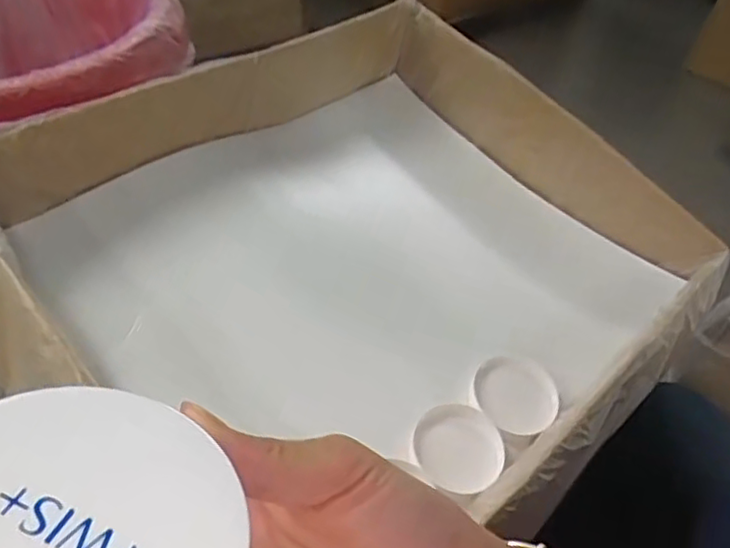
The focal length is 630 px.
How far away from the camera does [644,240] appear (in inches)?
26.09

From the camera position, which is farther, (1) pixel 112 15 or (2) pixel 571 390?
(1) pixel 112 15

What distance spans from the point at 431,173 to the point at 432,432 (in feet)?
1.069

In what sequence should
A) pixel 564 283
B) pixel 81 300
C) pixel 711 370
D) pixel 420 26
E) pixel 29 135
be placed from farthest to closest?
pixel 711 370, pixel 420 26, pixel 564 283, pixel 81 300, pixel 29 135

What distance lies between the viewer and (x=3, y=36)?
124.1 centimetres

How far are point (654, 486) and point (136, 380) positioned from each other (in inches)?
23.46

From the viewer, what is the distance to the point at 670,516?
742 millimetres

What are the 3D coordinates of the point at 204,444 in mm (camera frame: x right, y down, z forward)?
(-41, 43, 160)

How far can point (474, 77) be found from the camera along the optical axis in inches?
28.95

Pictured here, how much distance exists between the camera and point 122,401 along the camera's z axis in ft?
0.532

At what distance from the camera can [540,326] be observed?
0.632 metres

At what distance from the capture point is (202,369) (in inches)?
20.93

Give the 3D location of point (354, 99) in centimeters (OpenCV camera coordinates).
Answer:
(-1.3, -21.3, 77.0)

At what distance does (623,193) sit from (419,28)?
305mm

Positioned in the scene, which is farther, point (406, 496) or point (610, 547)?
point (610, 547)

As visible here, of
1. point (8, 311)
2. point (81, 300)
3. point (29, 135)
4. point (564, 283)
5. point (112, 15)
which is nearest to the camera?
point (8, 311)

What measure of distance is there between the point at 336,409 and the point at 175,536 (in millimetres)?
435

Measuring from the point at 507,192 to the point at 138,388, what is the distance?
17.74 inches

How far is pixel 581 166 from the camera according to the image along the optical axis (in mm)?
660

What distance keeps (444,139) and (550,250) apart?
195 millimetres

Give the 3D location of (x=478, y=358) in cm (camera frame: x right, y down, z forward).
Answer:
(11.2, 8.4, 62.2)

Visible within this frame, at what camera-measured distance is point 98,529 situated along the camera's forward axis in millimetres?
138

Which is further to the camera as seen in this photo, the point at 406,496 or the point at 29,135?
the point at 29,135
